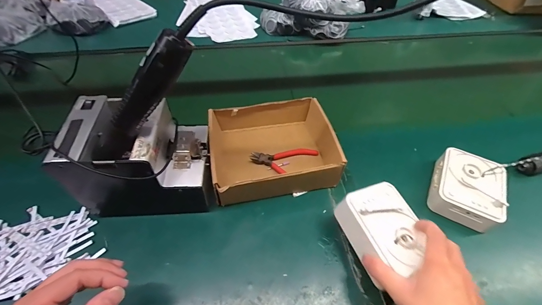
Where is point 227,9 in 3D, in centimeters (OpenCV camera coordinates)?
(-16.1, -52.9, 99.8)

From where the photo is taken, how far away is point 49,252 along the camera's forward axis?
0.39m

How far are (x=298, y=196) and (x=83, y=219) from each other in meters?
0.35

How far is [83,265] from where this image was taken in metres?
0.27

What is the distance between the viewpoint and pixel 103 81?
826mm

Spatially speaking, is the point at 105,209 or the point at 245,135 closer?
the point at 105,209

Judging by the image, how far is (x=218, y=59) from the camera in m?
0.81

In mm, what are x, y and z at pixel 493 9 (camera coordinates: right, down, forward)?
(827, -532, 1002)

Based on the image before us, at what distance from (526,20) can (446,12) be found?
0.28m

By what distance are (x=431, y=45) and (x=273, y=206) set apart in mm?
974

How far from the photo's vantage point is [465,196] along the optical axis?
1.418 feet

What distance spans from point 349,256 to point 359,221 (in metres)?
0.08

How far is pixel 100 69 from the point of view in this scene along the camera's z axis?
77.5 centimetres

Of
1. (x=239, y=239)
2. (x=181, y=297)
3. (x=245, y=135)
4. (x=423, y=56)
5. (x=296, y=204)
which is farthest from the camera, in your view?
(x=423, y=56)

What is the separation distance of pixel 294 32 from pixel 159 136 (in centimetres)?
62.7

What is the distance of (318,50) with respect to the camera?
0.86 m

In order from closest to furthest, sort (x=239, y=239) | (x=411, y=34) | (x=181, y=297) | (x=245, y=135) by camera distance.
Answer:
(x=181, y=297), (x=239, y=239), (x=245, y=135), (x=411, y=34)

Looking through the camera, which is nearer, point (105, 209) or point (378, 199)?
point (378, 199)

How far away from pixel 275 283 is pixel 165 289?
0.504ft

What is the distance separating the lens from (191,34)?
800mm

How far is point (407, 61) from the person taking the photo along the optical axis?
1.08 m

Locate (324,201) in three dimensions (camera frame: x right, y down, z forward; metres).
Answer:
(0.094, 0.084, 0.468)

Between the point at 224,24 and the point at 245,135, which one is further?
the point at 224,24
